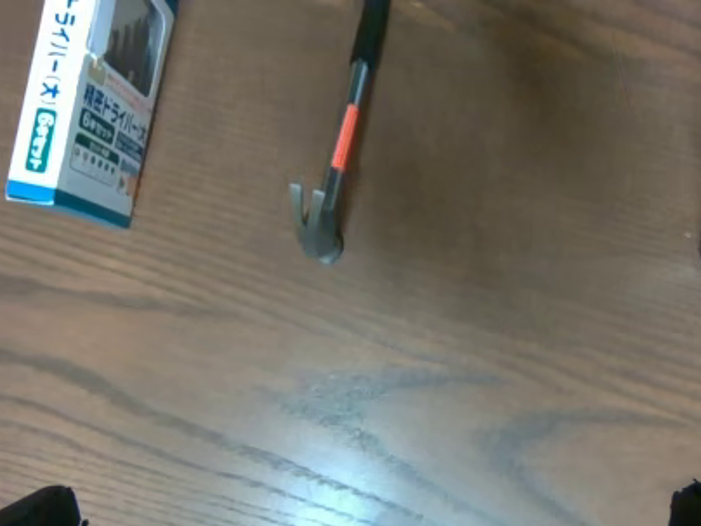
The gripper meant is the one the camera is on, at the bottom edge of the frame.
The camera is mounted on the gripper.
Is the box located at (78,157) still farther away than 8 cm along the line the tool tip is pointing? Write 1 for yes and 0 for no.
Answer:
1
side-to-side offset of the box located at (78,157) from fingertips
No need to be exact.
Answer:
left 14 cm
